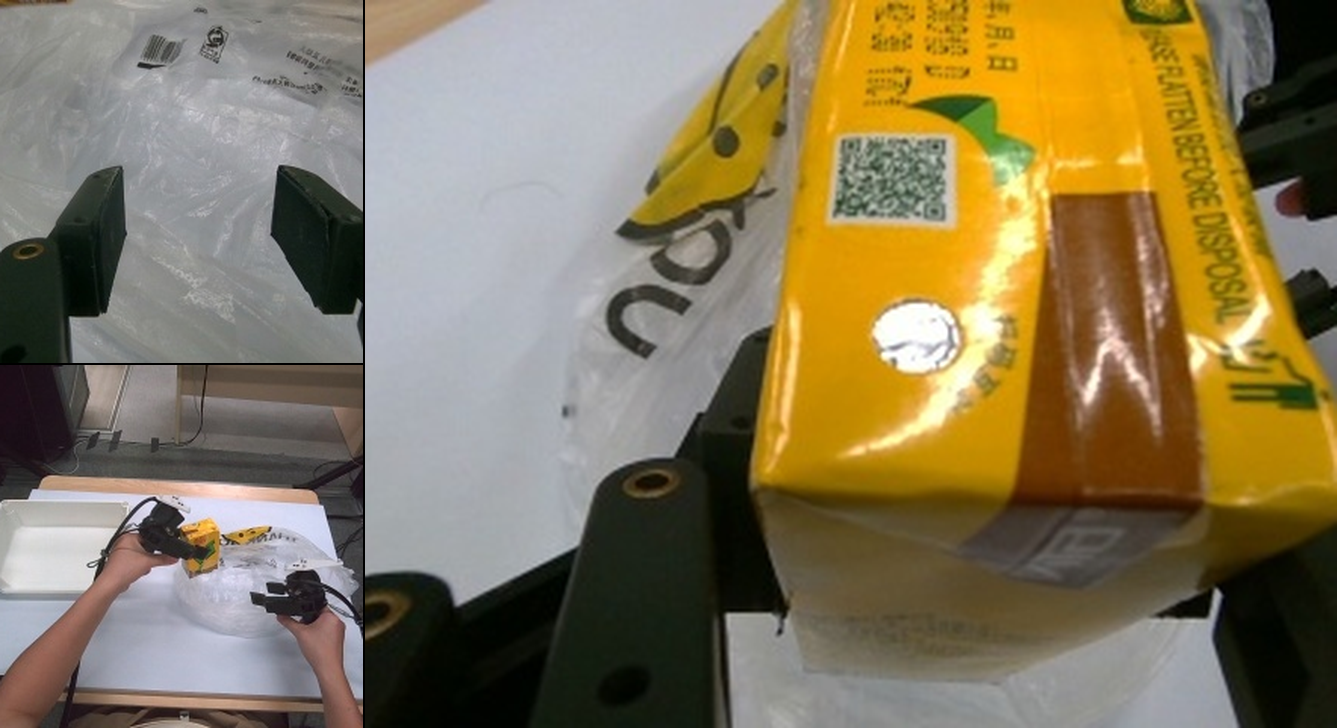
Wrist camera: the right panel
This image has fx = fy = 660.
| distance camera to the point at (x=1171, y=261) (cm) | 6.4 |
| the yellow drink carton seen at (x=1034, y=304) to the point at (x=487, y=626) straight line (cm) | 6.5 |
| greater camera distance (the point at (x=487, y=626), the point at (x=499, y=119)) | point at (x=499, y=119) |
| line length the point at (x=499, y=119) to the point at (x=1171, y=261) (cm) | 29.6 |
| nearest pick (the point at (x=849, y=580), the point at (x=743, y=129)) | point at (x=849, y=580) |
